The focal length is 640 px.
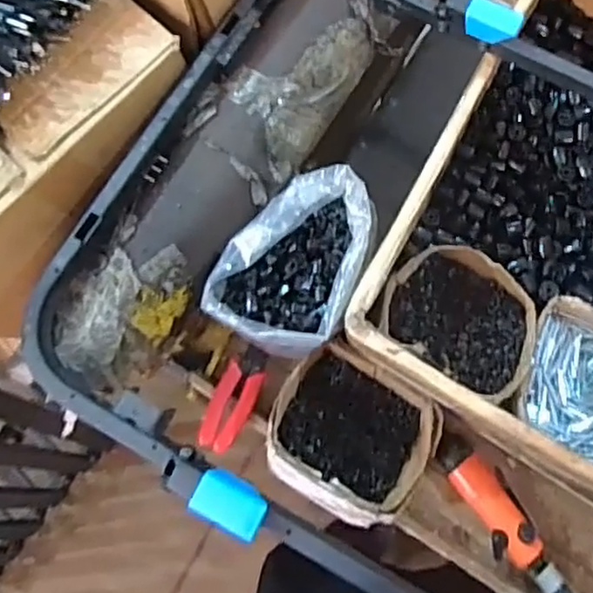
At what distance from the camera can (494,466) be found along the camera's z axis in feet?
2.568

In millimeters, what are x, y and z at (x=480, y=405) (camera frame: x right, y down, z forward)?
(168, 91, 600)

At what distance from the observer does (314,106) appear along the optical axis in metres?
0.654

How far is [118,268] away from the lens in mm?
632

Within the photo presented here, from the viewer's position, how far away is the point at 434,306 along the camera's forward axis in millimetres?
733

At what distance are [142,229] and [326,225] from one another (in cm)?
17.9

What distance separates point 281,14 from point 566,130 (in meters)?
0.366

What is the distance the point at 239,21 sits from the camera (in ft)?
2.051

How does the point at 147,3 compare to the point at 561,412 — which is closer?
the point at 147,3

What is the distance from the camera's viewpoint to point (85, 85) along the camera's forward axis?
0.609 meters

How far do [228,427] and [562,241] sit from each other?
431 millimetres

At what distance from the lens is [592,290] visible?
27.49 inches

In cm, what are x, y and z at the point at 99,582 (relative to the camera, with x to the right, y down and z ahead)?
(-36.5, 52.6, 153.3)

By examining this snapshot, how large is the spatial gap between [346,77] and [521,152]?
9.38 inches

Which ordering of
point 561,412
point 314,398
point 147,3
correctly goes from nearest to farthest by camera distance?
point 147,3, point 561,412, point 314,398

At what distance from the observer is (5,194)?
59.6 cm

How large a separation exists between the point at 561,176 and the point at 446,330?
0.754 ft

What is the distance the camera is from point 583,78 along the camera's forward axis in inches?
23.31

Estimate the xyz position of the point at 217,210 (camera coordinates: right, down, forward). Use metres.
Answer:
(-0.074, -0.090, 0.650)

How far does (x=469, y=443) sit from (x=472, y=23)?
46.8cm

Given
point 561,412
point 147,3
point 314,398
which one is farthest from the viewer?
point 314,398

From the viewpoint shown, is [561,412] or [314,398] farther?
[314,398]

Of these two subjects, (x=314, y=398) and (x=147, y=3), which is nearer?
(x=147, y=3)
